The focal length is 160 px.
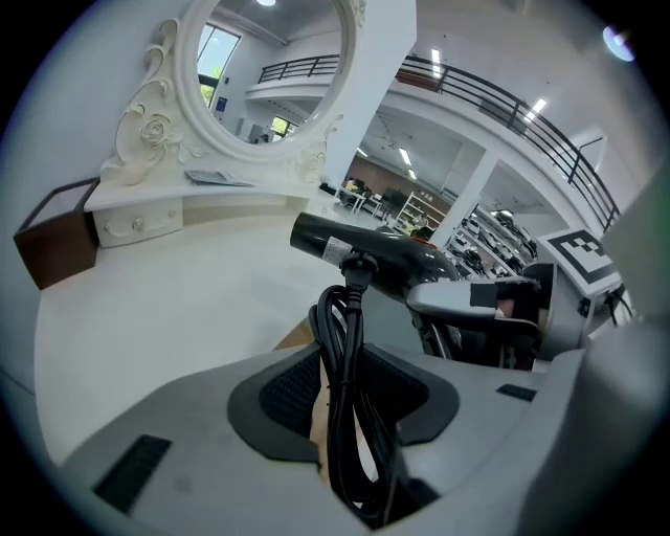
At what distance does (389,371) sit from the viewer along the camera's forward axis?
7.6 centimetres

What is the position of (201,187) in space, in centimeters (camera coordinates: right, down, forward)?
(-25.7, -15.4, 22.9)

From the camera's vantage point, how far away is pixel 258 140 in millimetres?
357

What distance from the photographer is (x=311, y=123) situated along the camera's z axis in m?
0.422

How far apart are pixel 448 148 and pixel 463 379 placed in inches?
150.02

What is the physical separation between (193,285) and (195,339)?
0.086 metres

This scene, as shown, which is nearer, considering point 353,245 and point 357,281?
point 357,281

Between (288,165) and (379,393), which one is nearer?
(379,393)

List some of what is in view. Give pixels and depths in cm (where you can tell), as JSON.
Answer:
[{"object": "dryer", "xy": [377, 251], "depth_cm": 15.6}, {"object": "cord", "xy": [345, 366]}]

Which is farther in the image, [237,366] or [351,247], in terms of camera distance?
[351,247]

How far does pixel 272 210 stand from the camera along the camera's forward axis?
492 mm

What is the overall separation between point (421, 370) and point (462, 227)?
2.728 metres

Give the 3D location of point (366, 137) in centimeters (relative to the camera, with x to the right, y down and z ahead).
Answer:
(82.8, -360.4, 359.9)

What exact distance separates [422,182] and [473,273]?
320.8cm

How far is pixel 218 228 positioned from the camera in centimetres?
30.1

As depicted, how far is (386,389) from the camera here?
0.078 meters

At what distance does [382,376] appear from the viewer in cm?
8.2

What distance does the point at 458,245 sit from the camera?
2114 mm
